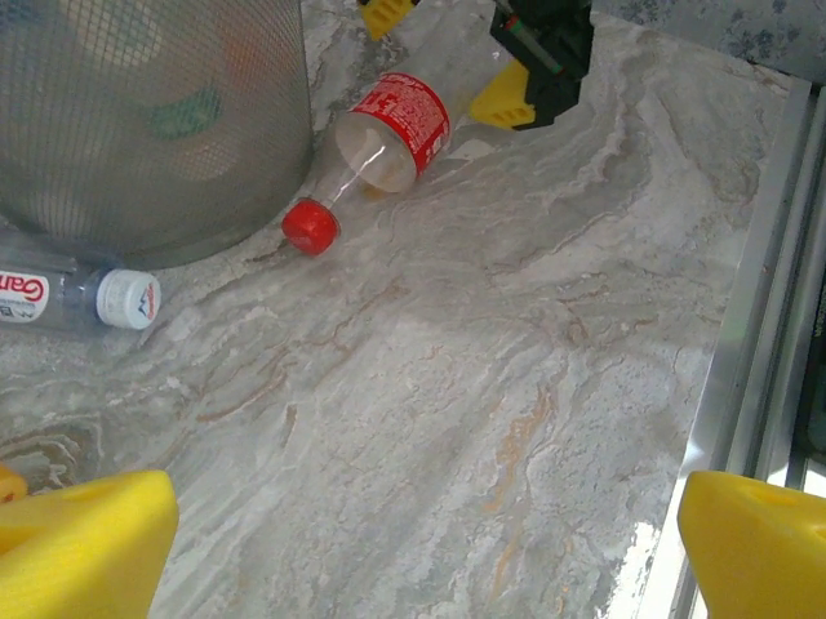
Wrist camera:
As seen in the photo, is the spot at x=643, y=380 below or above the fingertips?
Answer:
The spot at x=643, y=380 appears above the fingertips in the photo.
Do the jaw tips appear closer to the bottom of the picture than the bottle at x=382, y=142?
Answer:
Yes.
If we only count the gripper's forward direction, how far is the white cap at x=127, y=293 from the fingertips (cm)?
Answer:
Approximately 17.1cm.
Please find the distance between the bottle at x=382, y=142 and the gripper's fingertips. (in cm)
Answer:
Close to 25.7cm.
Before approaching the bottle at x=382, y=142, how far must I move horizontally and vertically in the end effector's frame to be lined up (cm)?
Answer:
Move the gripper 2.7cm left and 3.1cm up.
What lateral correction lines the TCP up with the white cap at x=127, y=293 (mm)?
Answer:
For the white cap at x=127, y=293: 156mm left.
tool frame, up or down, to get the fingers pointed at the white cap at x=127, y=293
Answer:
Shift down.
